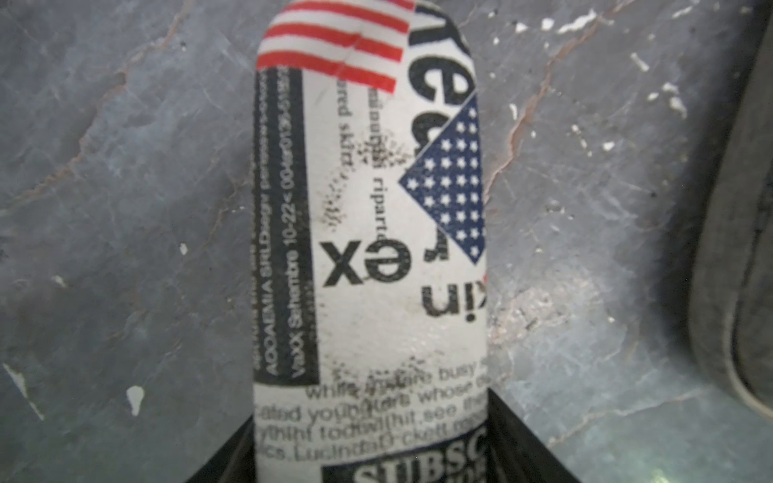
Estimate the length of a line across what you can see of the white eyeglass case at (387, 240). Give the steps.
Physical size ≈ 5.8 cm
Edge pixels: (252, 242), (484, 239)
Apparent size = √((484 − 252)² + (242 − 239)²) = 232 px
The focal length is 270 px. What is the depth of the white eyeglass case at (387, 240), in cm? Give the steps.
Distance from the camera = focal length × physical size ÷ apparent size = 270 × 5.8 ÷ 232 = 6.8 cm
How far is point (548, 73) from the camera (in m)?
0.095
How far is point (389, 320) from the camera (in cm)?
6.3
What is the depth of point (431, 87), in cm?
6.9
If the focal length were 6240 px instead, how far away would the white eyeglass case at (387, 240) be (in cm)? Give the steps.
Distance from the camera = focal length × physical size ÷ apparent size = 6240 × 5.8 ÷ 232 = 156.0 cm
